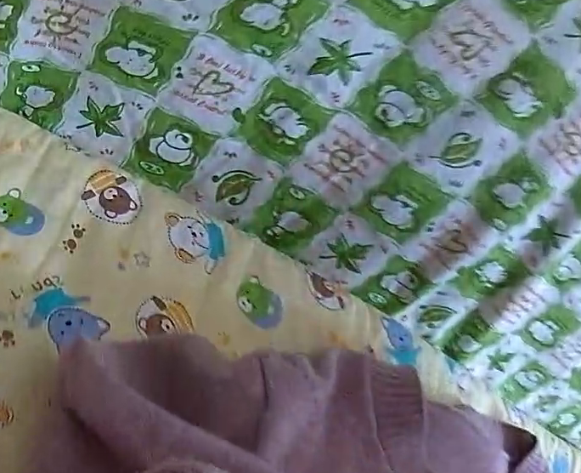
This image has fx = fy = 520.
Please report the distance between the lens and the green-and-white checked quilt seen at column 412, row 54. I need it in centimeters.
26.0 cm
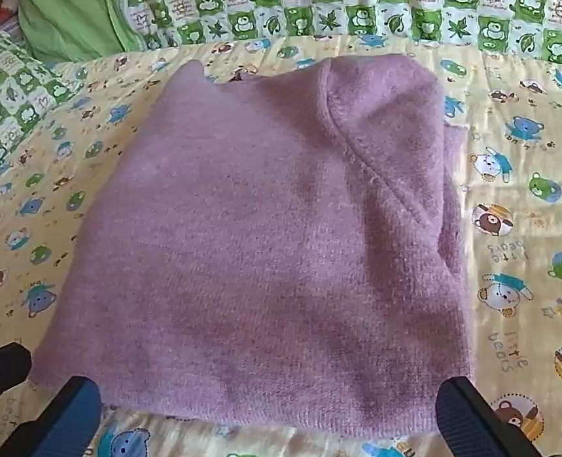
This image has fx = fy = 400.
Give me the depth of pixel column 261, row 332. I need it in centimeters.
16.3 cm
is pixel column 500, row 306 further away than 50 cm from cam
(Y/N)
N
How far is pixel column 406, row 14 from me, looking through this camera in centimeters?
40.5 cm
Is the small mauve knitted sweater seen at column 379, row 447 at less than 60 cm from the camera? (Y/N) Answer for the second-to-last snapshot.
Y
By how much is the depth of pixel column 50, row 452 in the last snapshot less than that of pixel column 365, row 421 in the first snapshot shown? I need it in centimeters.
19.5 cm
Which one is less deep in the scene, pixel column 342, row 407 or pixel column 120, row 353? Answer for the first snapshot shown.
pixel column 120, row 353
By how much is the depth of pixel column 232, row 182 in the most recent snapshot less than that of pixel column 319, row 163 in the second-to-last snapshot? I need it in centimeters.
7.4 cm
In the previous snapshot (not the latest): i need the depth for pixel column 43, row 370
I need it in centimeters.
19.1 cm
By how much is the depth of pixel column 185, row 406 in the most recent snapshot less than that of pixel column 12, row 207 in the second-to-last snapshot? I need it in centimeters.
6.6 cm
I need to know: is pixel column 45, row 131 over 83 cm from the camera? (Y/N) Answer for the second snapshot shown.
N
